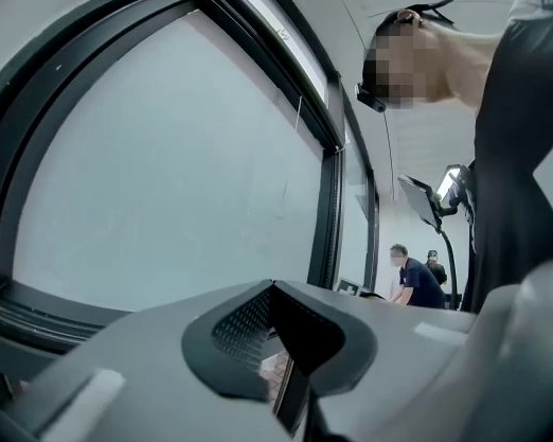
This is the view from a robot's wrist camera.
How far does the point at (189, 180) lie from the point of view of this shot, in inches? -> 10.8 in
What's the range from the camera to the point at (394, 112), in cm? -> 130.0 cm
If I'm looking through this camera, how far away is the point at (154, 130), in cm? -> 21.1 cm
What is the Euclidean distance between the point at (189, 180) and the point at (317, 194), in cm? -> 56.9 cm
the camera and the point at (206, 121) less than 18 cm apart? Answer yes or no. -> no
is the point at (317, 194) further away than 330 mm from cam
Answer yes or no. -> yes
